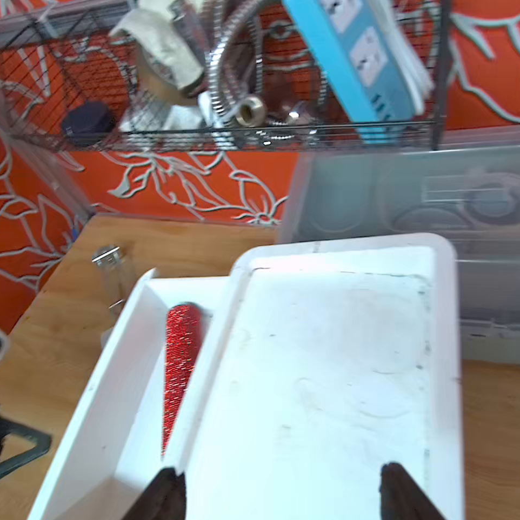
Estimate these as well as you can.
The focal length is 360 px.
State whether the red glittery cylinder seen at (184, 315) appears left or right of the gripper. Left
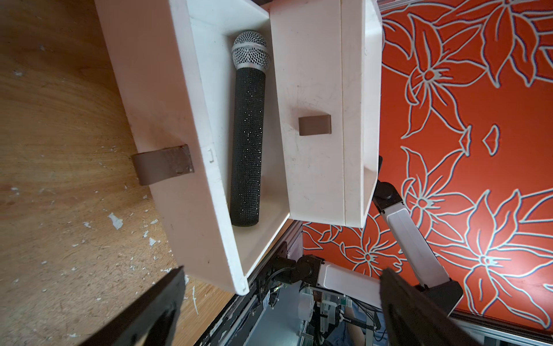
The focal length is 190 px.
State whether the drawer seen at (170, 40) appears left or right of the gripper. Left
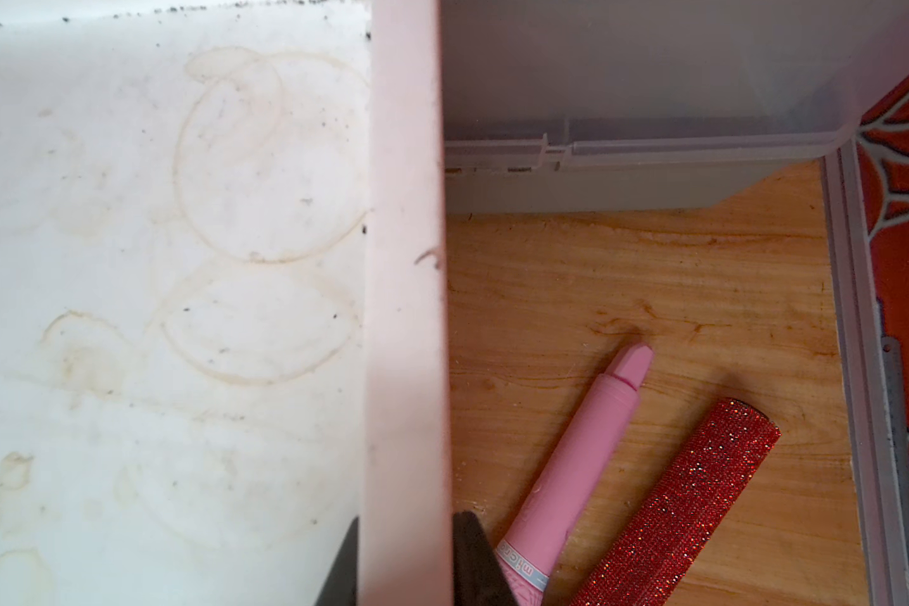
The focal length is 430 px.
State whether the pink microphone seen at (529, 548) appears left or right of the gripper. Right
